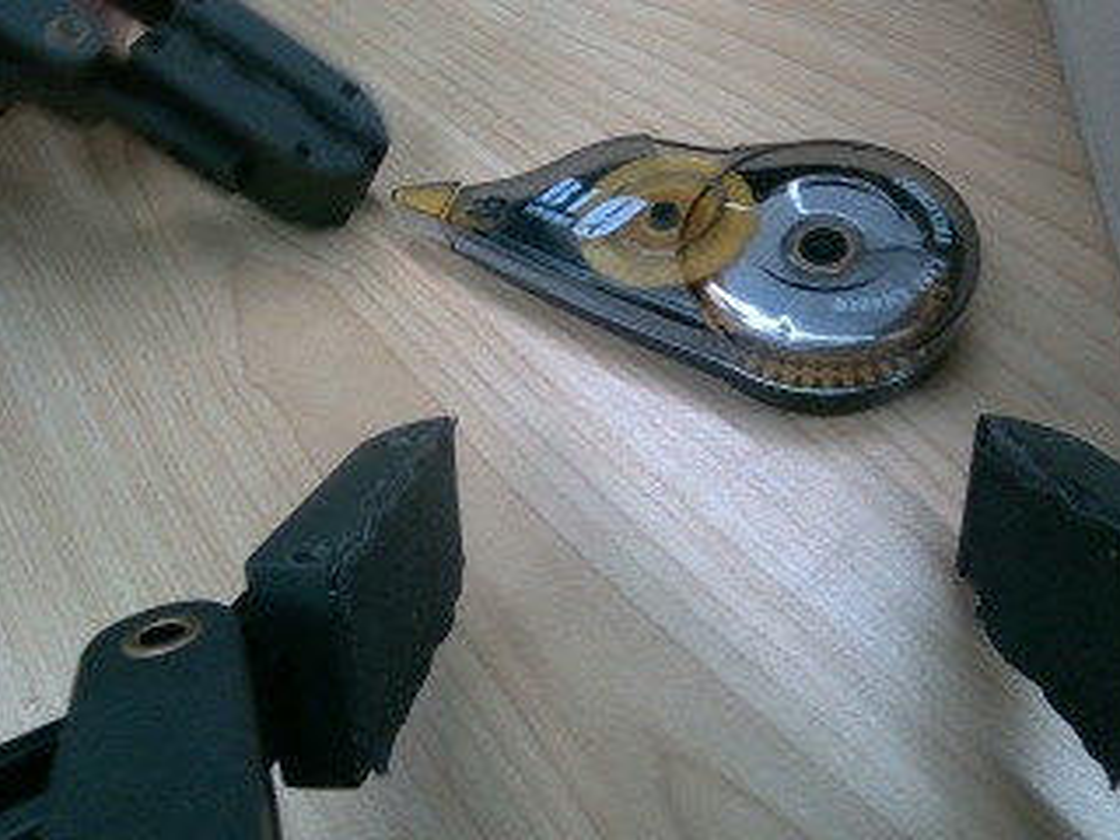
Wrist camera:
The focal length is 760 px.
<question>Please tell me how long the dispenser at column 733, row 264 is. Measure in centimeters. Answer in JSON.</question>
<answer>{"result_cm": 8.3}</answer>
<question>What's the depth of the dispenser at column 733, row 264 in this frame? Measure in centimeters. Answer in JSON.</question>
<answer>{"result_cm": 12.2}</answer>
